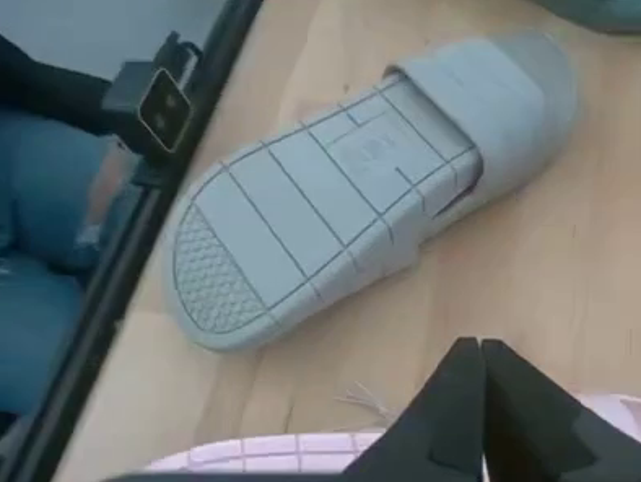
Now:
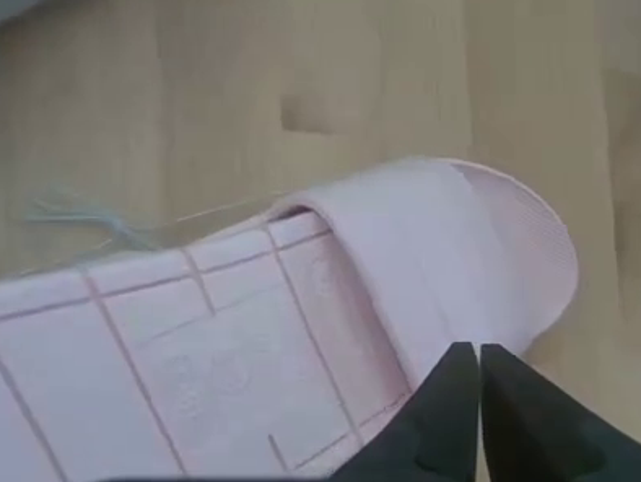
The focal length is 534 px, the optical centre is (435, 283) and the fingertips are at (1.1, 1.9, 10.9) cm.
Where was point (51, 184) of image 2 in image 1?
[354, 380]
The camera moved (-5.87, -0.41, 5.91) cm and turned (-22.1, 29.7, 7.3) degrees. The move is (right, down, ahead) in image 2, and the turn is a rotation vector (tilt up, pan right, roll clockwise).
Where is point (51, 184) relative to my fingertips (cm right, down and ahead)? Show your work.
In image 1: (354, 380)
Lens distortion: small, but the parallax is too slight for a reliable depth
Depth ~ 19.3 cm
Right of the camera ~ -14.1 cm
Down from the camera ~ -3.6 cm
Offset = (right, down, depth) - fingertips = (-14.1, -3.6, 19.3) - (1.1, 1.9, 10.9) = (-15.2, -5.5, 8.4) cm
Is that point where the fingertips would close? no
